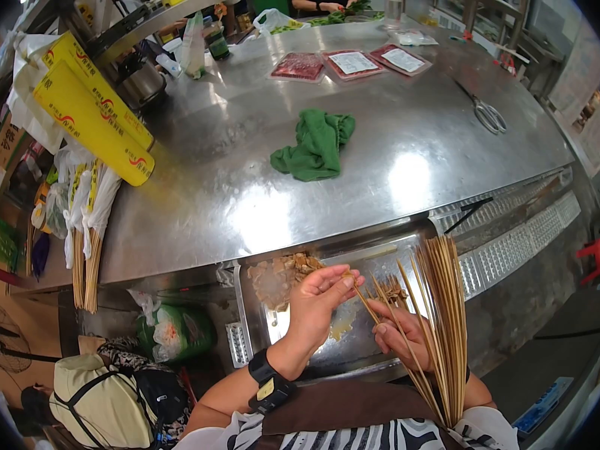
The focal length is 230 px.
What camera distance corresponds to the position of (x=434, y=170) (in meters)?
0.361

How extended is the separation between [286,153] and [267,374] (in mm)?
339

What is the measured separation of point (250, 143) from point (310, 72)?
0.271 meters

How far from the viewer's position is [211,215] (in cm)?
39.5

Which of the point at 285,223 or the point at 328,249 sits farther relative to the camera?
the point at 328,249

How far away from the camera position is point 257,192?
0.395 meters

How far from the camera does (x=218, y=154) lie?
1.455 ft

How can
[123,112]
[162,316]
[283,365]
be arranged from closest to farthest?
1. [283,365]
2. [123,112]
3. [162,316]

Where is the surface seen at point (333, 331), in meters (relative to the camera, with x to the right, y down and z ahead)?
(0.063, 0.196, 0.389)

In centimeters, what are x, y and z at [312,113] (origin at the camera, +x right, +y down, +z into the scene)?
(2.2, -19.0, 36.1)

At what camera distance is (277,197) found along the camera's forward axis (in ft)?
1.271

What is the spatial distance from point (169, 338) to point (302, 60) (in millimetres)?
1114

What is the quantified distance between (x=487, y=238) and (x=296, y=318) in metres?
1.439

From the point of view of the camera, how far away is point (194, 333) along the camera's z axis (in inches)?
33.29

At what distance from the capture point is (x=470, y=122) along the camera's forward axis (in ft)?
1.304

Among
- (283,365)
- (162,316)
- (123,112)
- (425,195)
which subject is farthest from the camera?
(162,316)

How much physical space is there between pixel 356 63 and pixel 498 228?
1.343m

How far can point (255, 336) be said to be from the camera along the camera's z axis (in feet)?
1.221

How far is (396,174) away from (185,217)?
39.1cm

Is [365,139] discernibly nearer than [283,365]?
No

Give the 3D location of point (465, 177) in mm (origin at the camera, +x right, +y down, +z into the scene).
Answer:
(313, -86, 348)

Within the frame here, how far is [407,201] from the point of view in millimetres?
348

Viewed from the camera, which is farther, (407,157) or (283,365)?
(407,157)
